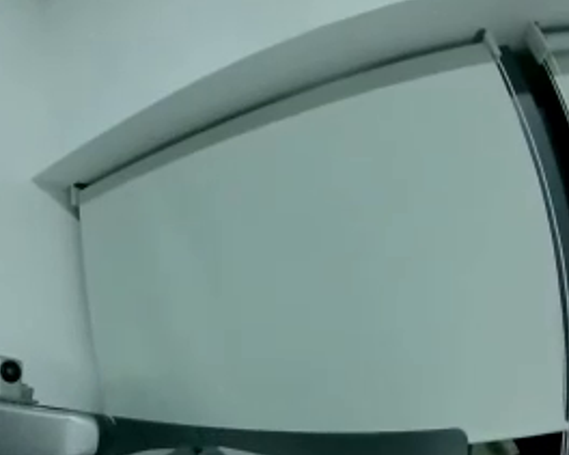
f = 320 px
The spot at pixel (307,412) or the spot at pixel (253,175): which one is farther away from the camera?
spot at pixel (253,175)
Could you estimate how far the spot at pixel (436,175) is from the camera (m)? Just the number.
0.665
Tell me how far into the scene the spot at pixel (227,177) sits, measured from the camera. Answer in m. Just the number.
0.809
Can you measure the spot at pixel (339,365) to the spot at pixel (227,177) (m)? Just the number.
0.512
